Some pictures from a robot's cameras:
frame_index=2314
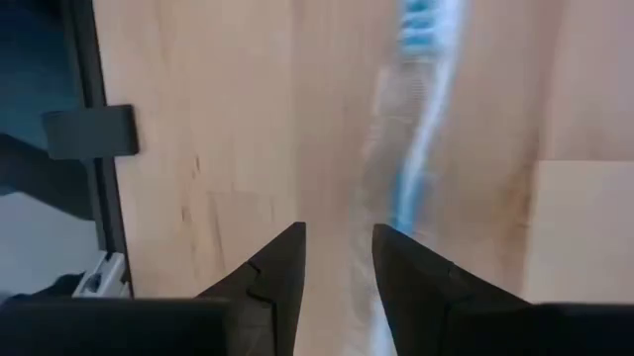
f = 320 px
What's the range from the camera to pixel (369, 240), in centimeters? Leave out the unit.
13.2

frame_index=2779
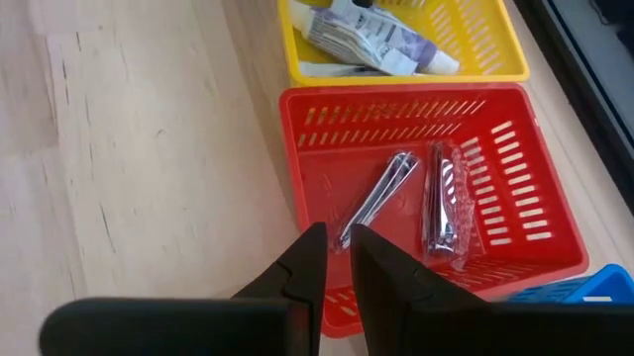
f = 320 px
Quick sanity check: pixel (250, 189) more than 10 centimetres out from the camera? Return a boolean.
True

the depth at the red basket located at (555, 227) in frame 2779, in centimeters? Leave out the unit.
17.9

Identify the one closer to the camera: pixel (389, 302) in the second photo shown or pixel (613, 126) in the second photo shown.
pixel (389, 302) in the second photo shown

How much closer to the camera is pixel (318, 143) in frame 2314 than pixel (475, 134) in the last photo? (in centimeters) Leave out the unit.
8.9

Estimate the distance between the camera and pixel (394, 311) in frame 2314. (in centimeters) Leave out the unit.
8.5

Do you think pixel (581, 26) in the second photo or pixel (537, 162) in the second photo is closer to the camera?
pixel (537, 162) in the second photo

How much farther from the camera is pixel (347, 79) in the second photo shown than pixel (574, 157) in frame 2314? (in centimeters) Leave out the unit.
5.9

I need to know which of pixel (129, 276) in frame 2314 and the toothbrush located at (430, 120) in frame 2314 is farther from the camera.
pixel (129, 276) in frame 2314

